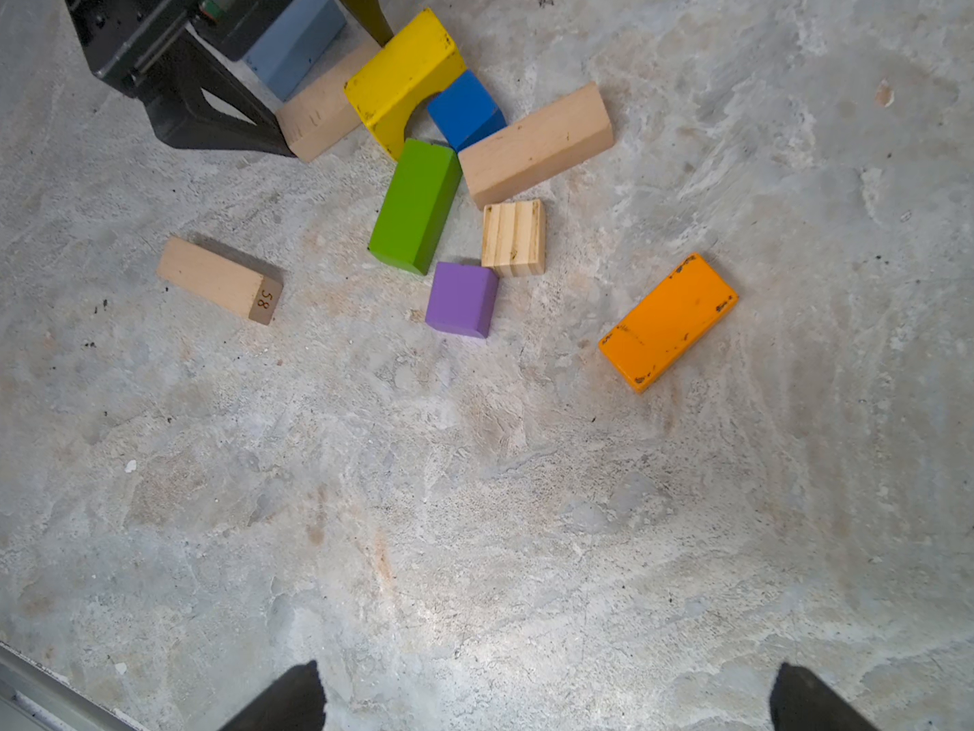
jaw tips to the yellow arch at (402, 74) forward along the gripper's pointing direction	0.220 m
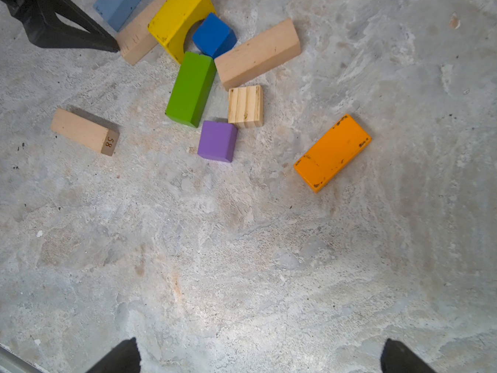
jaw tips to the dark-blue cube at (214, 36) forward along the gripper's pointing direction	0.213 m
